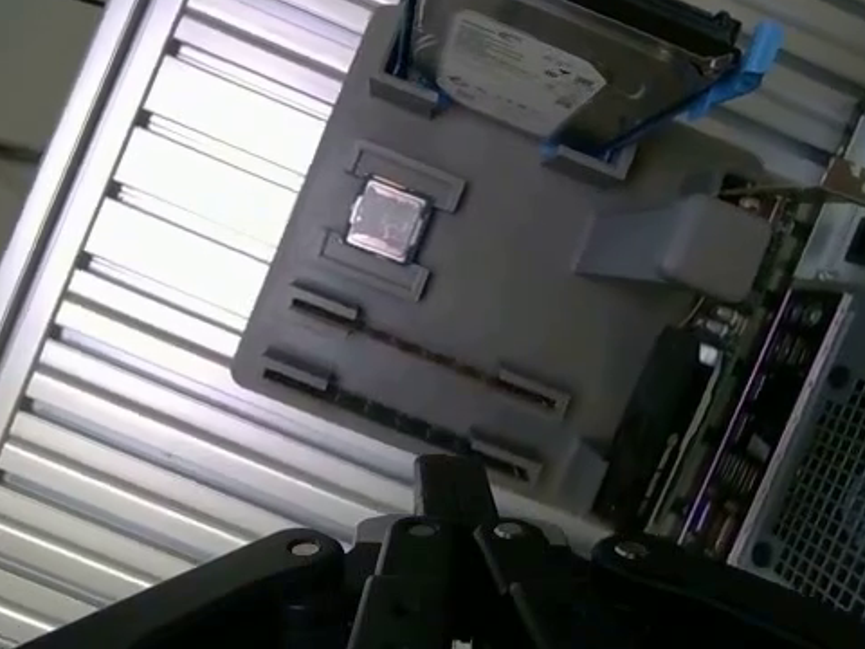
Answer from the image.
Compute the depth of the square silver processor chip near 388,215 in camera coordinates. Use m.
~0.347 m
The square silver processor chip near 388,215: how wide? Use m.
~0.036 m
